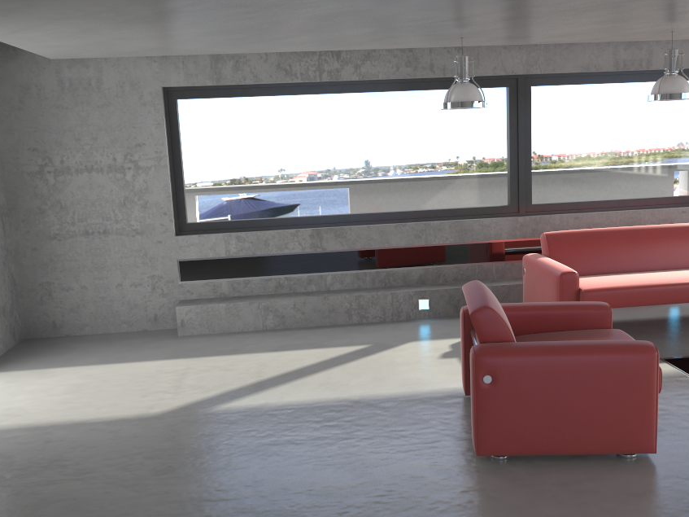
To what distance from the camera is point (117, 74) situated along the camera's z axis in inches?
282

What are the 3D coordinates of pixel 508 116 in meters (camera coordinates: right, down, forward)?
(1.75, -1.51, 7.63)

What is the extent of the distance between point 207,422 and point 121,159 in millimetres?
3379

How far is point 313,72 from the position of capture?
23.9ft

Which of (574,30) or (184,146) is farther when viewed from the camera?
(184,146)

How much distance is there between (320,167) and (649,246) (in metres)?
3.41

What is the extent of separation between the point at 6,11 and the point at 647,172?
649 centimetres

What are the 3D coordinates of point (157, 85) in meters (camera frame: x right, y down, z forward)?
(-1.85, -1.71, 7.21)

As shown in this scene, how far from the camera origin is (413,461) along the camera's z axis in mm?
4209

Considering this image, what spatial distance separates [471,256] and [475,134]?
4.29ft

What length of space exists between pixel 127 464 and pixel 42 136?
160 inches

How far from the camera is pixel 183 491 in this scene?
158 inches

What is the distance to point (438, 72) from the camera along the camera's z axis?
24.2ft

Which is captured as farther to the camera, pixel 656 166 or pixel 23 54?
pixel 656 166

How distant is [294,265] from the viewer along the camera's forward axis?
24.9ft

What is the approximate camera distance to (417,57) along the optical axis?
24.1ft

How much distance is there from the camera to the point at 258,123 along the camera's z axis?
7.49m

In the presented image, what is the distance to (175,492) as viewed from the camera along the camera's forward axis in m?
4.00

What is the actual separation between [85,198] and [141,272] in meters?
0.92

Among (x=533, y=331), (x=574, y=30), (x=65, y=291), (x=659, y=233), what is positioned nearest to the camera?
(x=533, y=331)

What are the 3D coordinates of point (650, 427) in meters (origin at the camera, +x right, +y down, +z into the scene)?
(1.72, 0.94, 3.99)

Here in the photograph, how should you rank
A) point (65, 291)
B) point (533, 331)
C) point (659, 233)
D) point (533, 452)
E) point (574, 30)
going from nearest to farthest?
point (533, 452) < point (533, 331) < point (574, 30) < point (659, 233) < point (65, 291)

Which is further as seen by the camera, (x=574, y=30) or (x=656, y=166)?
(x=656, y=166)
